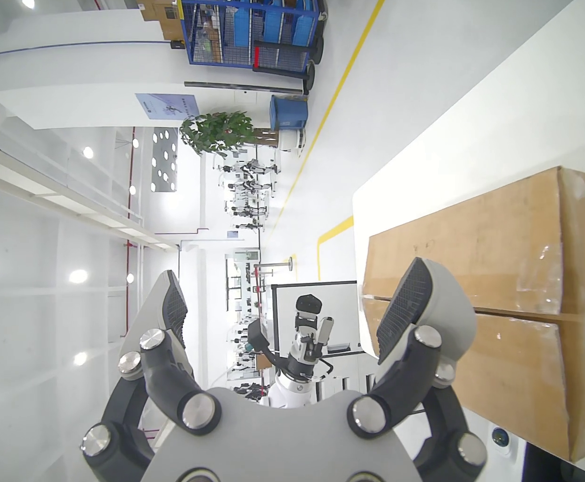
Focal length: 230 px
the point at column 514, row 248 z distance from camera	0.7 feet
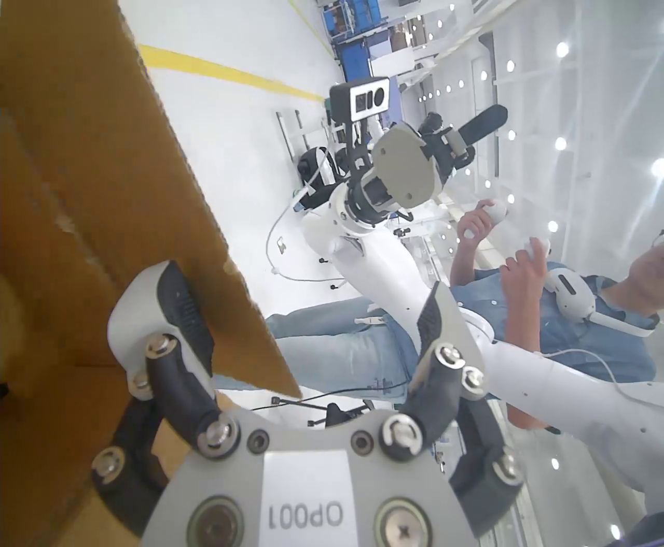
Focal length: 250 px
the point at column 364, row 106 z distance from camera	0.8 feet
